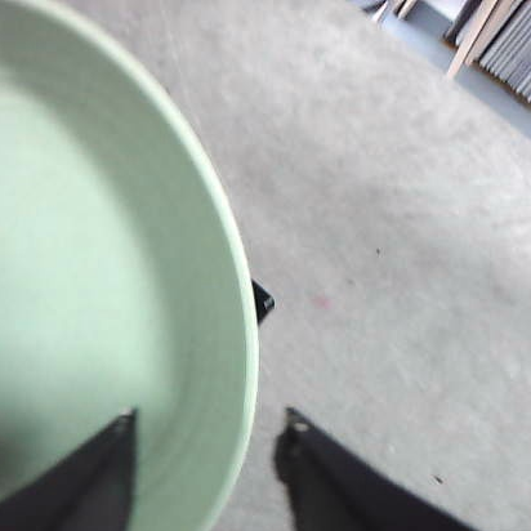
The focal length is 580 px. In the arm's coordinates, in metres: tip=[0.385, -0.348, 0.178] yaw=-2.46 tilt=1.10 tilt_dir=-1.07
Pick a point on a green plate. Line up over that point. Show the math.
Green plate: pixel (9, 284)
Spot straight below the gripper: (149, 519)
Gap right in the image ≈ -0.057 m
Gap up in the image ≈ 0.077 m
Image right, in the arm's axes = (cos(yaw), sin(yaw)) = (cos(-2.46), sin(-2.46)) = (-0.777, -0.630)
Image up, in the arm's axes = (-sin(yaw), cos(yaw)) = (0.630, -0.777)
Move = gap right × image right + gap up × image up = -0.057 × (-0.777, -0.630) + 0.077 × (0.630, -0.777) = (0.093, -0.024) m
New position = tip + move = (0.385, -0.348) + (0.093, -0.024) = (0.478, -0.372) m
Distance to move = √(0.093² + (-0.024)²) = 0.096 m
Lined up before the move (within 0.02 m)? 0.096 ≥ 0.02, so no
